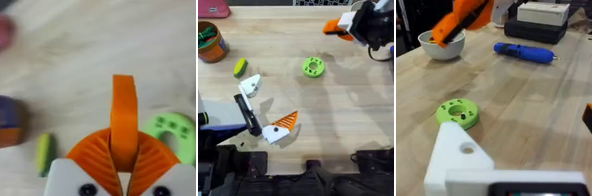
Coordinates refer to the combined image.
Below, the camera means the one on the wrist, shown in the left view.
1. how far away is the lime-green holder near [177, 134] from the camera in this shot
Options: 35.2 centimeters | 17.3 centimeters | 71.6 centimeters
35.2 centimeters
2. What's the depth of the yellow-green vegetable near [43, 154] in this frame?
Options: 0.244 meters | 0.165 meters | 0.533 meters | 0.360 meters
0.533 meters
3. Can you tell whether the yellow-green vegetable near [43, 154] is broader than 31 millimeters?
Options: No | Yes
Yes
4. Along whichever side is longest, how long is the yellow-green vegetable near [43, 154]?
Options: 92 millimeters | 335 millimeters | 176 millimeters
92 millimeters
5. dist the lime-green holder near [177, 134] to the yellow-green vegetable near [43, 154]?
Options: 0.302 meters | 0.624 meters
0.302 meters
